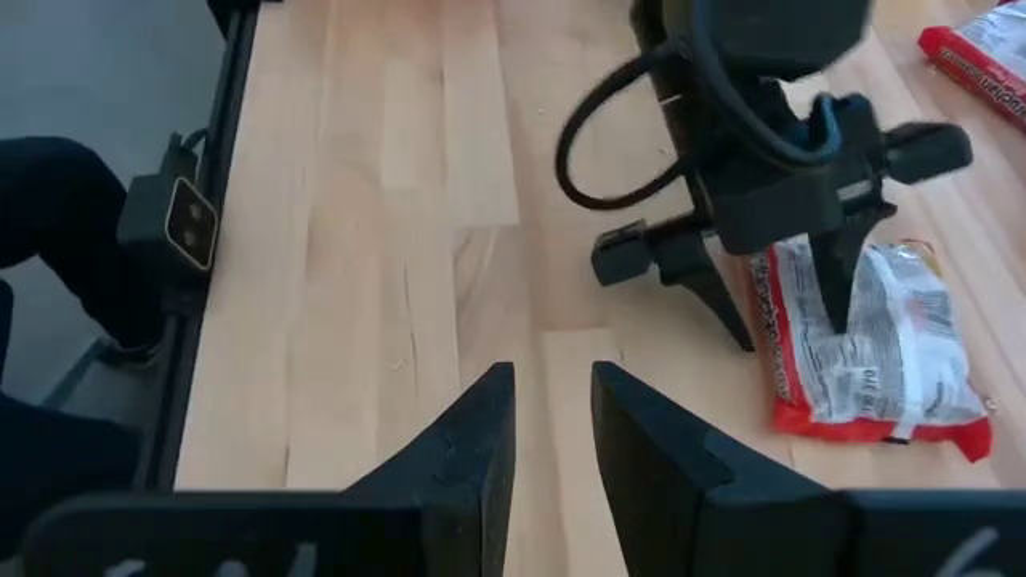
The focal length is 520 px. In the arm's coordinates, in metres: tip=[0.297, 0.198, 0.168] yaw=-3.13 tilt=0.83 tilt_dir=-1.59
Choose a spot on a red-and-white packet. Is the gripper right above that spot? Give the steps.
Red-and-white packet: at (871, 383)
Where the gripper would land: (515, 488)
Error right in the image ≈ 0.188 m
Error up in the image ≈ 0.050 m
Image right, in the arm's axes = (cos(yaw), sin(yaw)) = (cos(-3.13), sin(-3.13)) = (-1.000, -0.012)
Image up, in the arm's axes = (-sin(yaw), cos(yaw)) = (0.012, -1.000)
Move = error right * image right + error up * image up = 0.188 * (-1.000, -0.012) + 0.050 * (0.012, -1.000) = (-0.187, -0.052) m
Target = tip + move = (0.297, 0.198) + (-0.187, -0.052) = (0.110, 0.146) m
Length of the move = sqrt((-0.187)^2 + (-0.052)^2) = 0.194 m
Lined up (within 0.02 m)? 0.194 >= 0.02, so no
